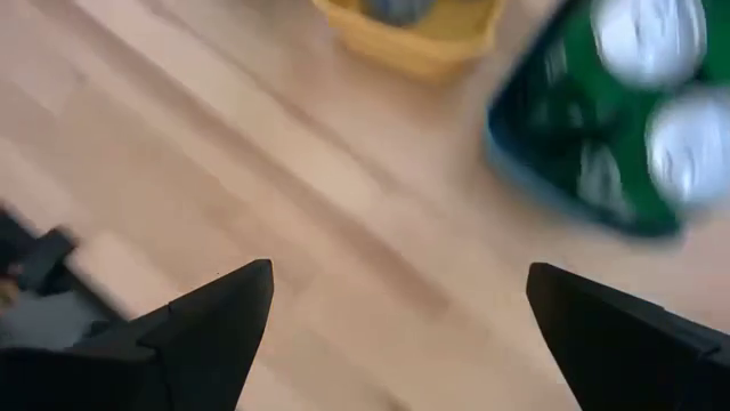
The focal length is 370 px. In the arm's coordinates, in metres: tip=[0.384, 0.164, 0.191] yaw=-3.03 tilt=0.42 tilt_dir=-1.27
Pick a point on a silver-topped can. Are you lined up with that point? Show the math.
Silver-topped can: pixel (650, 32)
Where the gripper would land: (400, 242)
Error right in the image ≈ 0.123 m
Error up in the image ≈ 0.109 m
Image right, in the arm's axes = (cos(yaw), sin(yaw)) = (cos(-3.03), sin(-3.03)) = (-0.994, -0.111)
Image up, in the arm's axes = (-sin(yaw), cos(yaw)) = (0.111, -0.994)
Move = error right × image right + error up × image up = 0.123 × (-0.994, -0.111) + 0.109 × (0.111, -0.994) = (-0.110, -0.122) m
Goal = tip + move = (0.384, 0.164) + (-0.110, -0.122) = (0.274, 0.042) m
Distance to move = √((-0.110)² + (-0.122)²) = 0.164 m
Lined up (within 0.02 m)? 0.164 ≥ 0.02, so no
